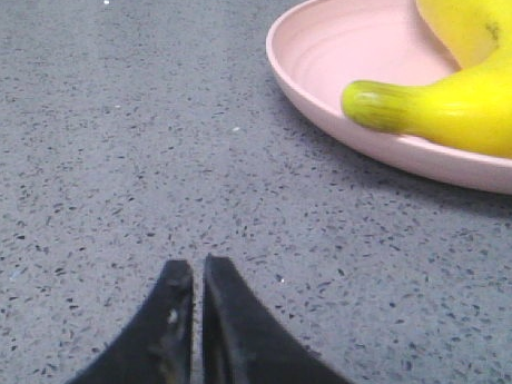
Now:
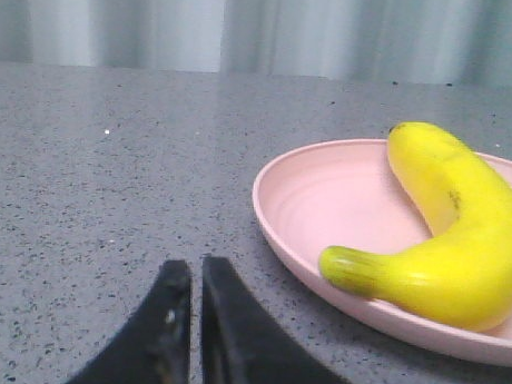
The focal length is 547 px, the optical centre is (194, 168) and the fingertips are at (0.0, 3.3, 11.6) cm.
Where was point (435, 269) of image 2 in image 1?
[473, 97]
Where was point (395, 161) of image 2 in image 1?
[424, 2]
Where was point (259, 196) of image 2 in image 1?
[274, 47]
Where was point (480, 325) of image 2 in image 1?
out of view
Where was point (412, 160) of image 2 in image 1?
out of view
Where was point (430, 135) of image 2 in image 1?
out of view
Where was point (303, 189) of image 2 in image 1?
[322, 43]
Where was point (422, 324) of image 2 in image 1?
[457, 156]
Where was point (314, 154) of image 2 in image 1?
[333, 3]
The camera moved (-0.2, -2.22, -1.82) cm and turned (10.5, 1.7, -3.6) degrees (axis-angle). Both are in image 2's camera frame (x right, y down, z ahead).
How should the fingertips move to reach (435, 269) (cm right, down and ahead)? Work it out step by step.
Match in image 1: (473, 97)
Lens distortion: small
With the camera's turn undone = (473, 97) rotated by (-10.5, -1.7, 3.6) degrees = (452, 215)
Parallax in y = 215 - 269 = -54 px
Pixels from centre = 215 - 168 = 47 px
Depth = (focal length * move down - pixels from centre * move ahead) / parallax = (547 * (-2.22) - 47 * (-1.82)) / (-54) = (-1214.34 - (-85.54)) / (-54) = -1128.8 / (-54) = 20.9 cm
Right of the camera = (x - centre x) * depth / focal length = (435 - 194) * 20.9 / 547 = 9.2 cm
Down from the camera = (y - centre y) * depth / focal length = (269 - 168) * 20.9 / 547 = 3.9 cm
Offset = (right, down, depth) - fingertips = (9.2, 3.9, 20.9) - (0.0, 3.3, 11.6) = (9.2, 0.6, 9.3) cm
Is that point where the fingertips would close? no
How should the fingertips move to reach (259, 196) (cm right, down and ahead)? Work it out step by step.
Match in image 1: (274, 47)
Lens distortion: small
With the camera's turn undone = (274, 47) rotated by (-10.5, -1.7, 3.6) degrees = (260, 154)
Parallax in y = 154 - 196 = -42 px
Pixels from centre = 154 - 168 = -14 px
Depth = (focal length * move down - pixels from centre * move ahead) / parallax = (547 * (-2.22) - (-14) * (-1.82)) / (-42) = (-1214.34 - 25.48) / (-42) = -1239.82 / (-42) = 29.5 cm
Right of the camera = (x - centre x) * depth / focal length = (259 - 194) * 29.5 / 547 = 3.5 cm
Down from the camera = (y - centre y) * depth / focal length = (196 - 168) * 29.5 / 547 = 1.5 cm
Offset = (right, down, depth) - fingertips = (3.5, 1.5, 29.5) - (0.0, 3.3, 11.6) = (3.5, -1.8, 17.9) cm
Is that point where the fingertips would close? no
